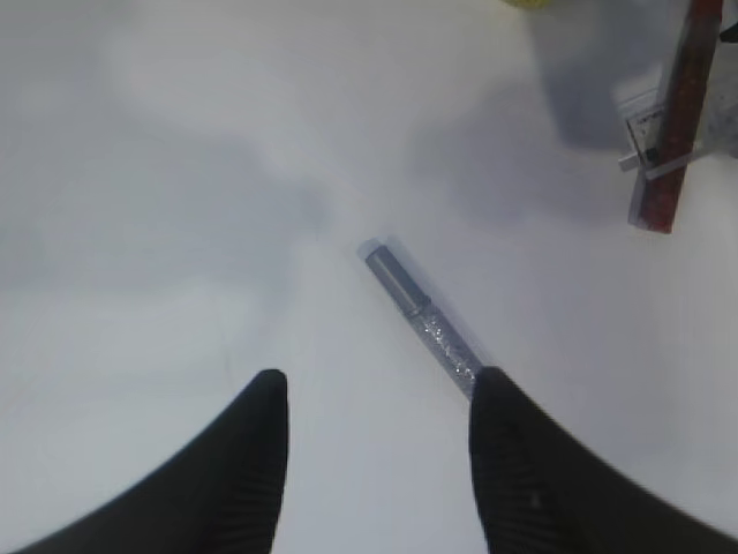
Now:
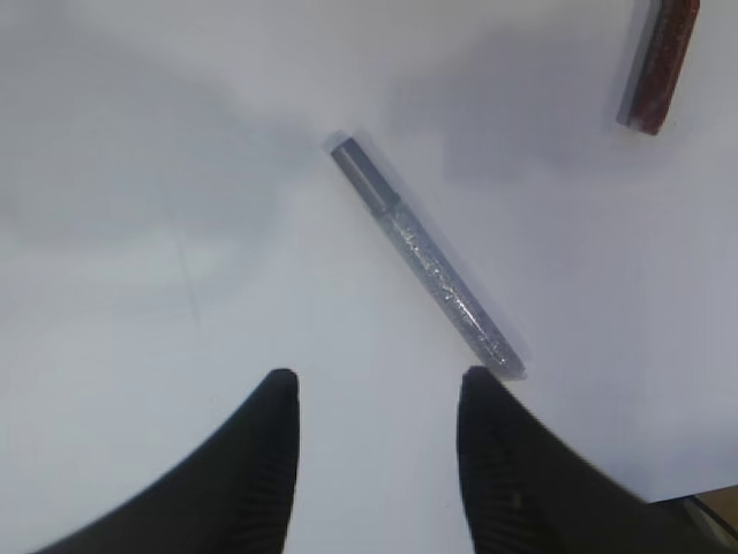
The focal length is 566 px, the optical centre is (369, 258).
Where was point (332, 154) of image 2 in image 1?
[366, 260]
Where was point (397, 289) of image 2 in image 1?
[429, 386]
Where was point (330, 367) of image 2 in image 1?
[366, 465]
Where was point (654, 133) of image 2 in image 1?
[666, 231]
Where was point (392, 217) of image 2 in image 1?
[423, 319]
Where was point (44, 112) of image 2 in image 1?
[107, 231]
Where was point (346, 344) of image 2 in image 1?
[381, 442]
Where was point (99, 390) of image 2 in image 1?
hidden
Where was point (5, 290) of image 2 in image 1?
[63, 394]
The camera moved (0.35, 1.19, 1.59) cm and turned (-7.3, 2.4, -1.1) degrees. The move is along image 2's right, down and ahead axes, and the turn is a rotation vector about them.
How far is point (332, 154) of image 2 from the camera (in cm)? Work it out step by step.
In image 1: (366, 260)
Lens distortion: small
Corrected for the turn = (366, 260) rotated by (7.3, -2.4, 1.1) degrees = (343, 187)
Disparity in y = 187 − 154 = 33 px
Pixels from centre = 187 − 258 = -71 px
Depth = (focal length × move down − pixels from centre × move ahead) / disparity = (566 × 1.19 − (-71) × 1.59) / 33 = (673.54 − (-112.89)) / 33 = 786.43 / 33 = 23.8 cm
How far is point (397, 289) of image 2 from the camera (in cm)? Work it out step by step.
In image 1: (429, 386)
Lens distortion: small
Corrected for the turn = (429, 386) rotated by (7.3, -2.4, 1.1) degrees = (402, 312)
Disparity in y = 312 − 289 = 23 px
Pixels from centre = 312 − 258 = 54 px
Depth = (focal length × move down − pixels from centre × move ahead) / disparity = (566 × 1.19 − 54 × 1.59) / 23 = (673.54 − 85.86) / 23 = 587.68 / 23 = 25.6 cm
